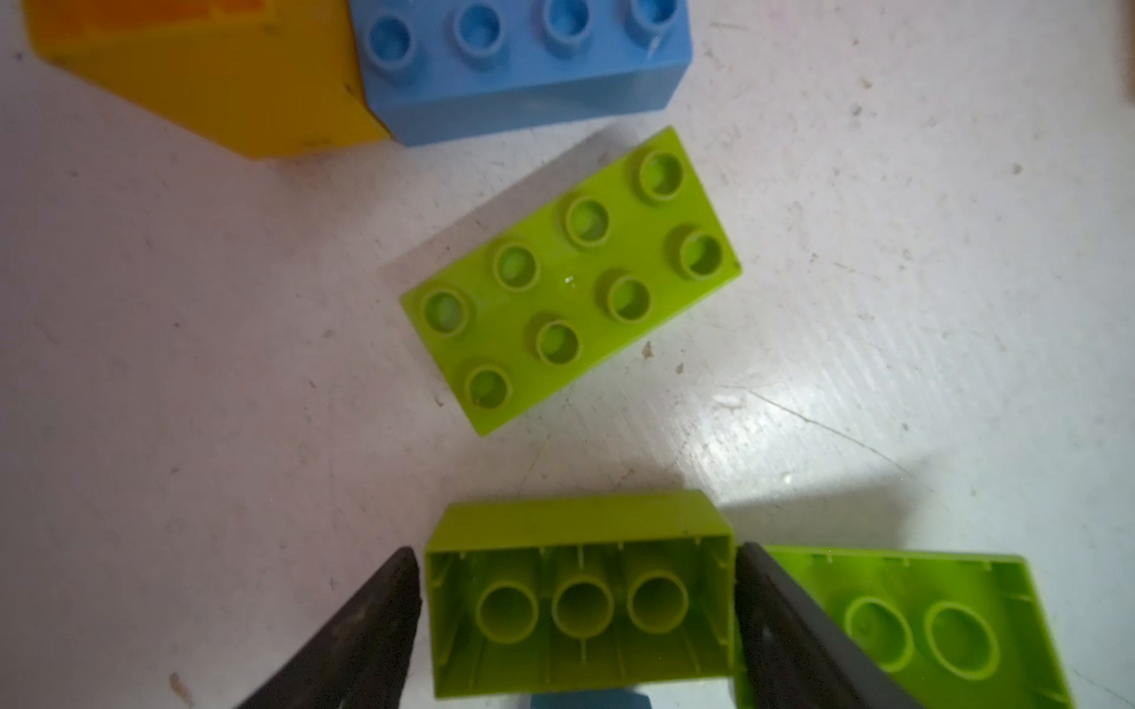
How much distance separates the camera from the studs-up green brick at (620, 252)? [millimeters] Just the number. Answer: 80
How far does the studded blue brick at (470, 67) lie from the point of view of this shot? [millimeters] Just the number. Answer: 75
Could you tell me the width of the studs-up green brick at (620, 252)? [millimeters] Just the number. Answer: 31
